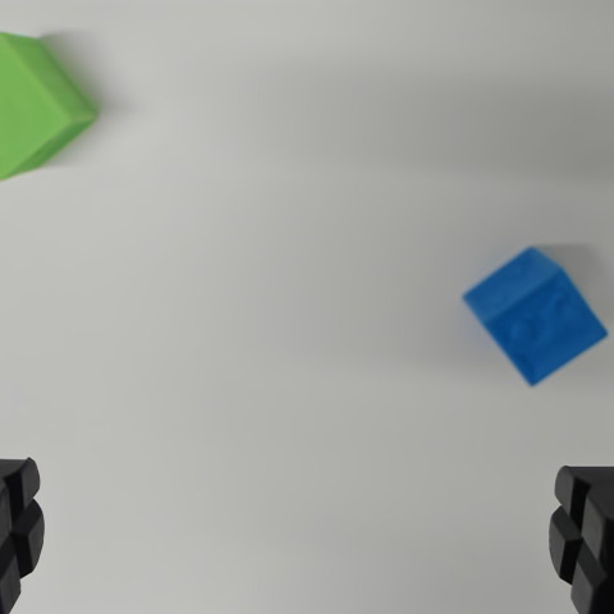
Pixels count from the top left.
Is it the white table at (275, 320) or the green cube at (9, 102) that's closer to the camera?
The green cube
How far should the jaws open to grab the blue cube at (534, 316), in inches?
About 2.1 inches
How far away from the viewer does the blue cube at (534, 316) sit, in inches?
About 14.9 inches
The green cube at (9, 102) is how far from the white table, in inches?
About 7.7 inches
